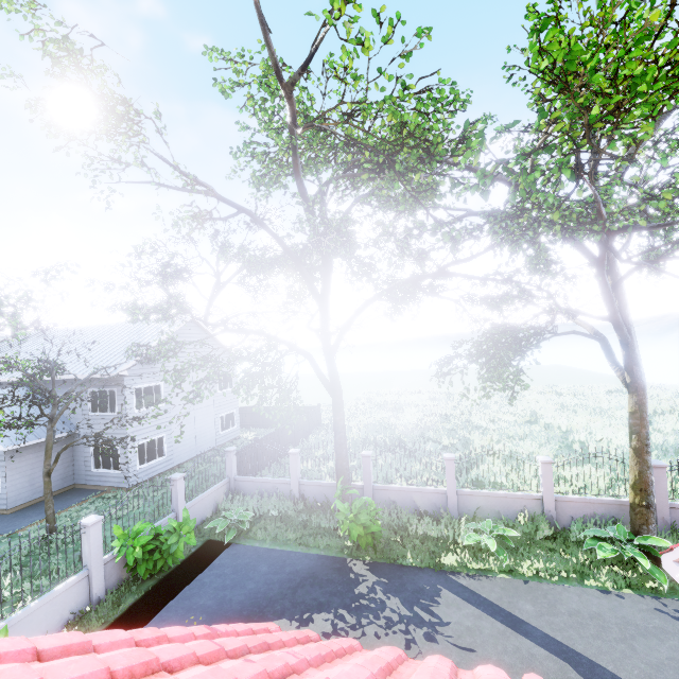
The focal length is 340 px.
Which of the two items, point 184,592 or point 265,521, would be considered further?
point 265,521

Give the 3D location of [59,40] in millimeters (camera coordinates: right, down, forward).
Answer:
(-5770, -6165, 7008)

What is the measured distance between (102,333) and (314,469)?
1679 cm

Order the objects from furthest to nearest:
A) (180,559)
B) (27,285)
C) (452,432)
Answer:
(452,432) > (180,559) > (27,285)

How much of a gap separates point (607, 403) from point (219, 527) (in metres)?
34.5

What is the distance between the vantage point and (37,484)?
1681 cm

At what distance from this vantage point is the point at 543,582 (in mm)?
9648

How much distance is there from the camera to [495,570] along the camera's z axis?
10.2m

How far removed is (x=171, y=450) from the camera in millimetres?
20188

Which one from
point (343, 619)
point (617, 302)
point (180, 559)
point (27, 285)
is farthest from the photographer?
point (180, 559)

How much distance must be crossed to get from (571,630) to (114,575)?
12.5 meters

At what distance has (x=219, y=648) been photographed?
8.54 feet

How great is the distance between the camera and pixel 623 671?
7031 mm

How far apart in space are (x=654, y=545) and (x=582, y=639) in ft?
14.9

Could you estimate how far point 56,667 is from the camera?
1.64 metres

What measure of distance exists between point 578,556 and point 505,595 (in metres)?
3.22

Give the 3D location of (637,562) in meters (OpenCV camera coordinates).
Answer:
(8.47, 6.36, 9.66)

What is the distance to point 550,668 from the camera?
717 cm

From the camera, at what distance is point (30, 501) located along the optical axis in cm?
1648

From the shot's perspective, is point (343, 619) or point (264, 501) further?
point (264, 501)

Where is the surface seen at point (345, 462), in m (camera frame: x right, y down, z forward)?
(0.23, 4.91, 13.60)

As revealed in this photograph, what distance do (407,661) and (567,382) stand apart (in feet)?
178

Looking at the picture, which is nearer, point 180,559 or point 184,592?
point 184,592
